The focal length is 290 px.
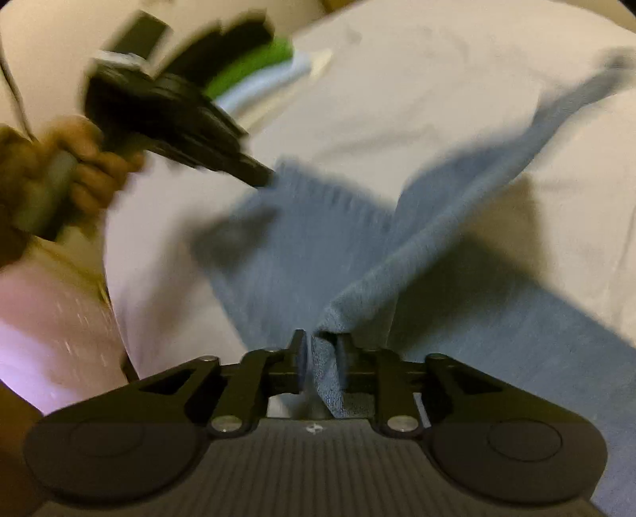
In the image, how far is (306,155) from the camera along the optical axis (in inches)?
16.01

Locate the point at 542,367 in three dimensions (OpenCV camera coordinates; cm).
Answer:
(15.3, 6.4, 15.0)

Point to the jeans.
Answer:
(330, 374)

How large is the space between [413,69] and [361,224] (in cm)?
34.4

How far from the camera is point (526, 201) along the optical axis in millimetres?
232

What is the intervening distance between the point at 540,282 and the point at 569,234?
6.6cm

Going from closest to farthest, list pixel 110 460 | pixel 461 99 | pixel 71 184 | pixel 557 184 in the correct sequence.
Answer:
pixel 110 460, pixel 71 184, pixel 557 184, pixel 461 99

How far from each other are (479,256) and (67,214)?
0.360 meters

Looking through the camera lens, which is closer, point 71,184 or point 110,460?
point 110,460

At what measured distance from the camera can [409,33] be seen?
466 millimetres

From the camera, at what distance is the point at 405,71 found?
409 millimetres

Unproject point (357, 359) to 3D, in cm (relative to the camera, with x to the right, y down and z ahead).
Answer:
(1.5, 3.0, 9.9)

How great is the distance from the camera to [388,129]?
360 millimetres

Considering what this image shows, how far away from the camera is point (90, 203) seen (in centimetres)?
20.0

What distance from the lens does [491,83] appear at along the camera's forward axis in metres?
0.318

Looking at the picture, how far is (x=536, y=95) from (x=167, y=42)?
157.7cm

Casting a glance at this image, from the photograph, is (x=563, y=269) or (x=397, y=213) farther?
(x=397, y=213)

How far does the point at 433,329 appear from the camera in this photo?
21.7 centimetres
